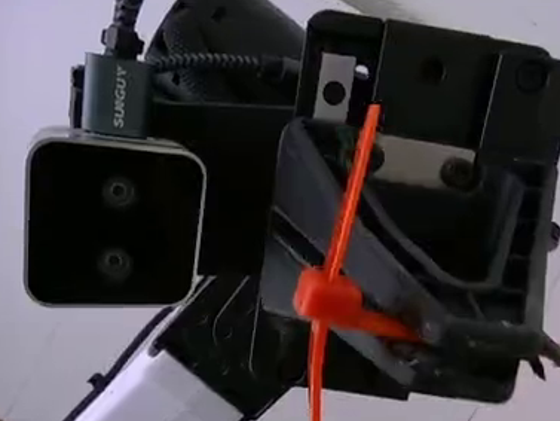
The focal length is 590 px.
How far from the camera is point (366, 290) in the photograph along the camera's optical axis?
9.4cm

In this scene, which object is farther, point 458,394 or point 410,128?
point 410,128

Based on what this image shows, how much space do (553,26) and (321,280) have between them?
67.2 cm

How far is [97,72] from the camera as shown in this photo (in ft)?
0.481

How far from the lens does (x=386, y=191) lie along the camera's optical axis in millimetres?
131

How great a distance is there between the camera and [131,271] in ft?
0.490

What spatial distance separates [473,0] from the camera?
0.708m

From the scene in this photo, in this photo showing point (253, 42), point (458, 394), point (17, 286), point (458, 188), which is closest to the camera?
point (458, 394)

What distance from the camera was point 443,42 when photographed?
0.147 metres

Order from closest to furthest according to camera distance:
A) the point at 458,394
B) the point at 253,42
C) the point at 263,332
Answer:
the point at 458,394 < the point at 263,332 < the point at 253,42

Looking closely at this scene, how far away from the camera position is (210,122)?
0.163 metres

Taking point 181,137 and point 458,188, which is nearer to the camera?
point 458,188

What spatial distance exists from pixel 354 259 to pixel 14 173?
83.3 cm

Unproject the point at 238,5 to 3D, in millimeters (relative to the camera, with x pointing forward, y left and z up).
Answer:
(221, 15, 74)

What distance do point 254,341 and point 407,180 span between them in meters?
0.061

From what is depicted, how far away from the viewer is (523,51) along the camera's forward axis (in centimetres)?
14.2

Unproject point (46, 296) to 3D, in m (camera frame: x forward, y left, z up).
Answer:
(0.144, 0.057, -0.021)

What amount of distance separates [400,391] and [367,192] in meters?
0.079

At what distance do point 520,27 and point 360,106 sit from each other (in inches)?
24.78

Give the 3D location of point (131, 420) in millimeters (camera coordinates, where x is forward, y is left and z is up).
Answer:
(266, 69, -97)

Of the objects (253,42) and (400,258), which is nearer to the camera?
(400,258)

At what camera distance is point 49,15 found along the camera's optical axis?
2.753 ft

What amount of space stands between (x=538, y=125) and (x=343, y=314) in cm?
8.4
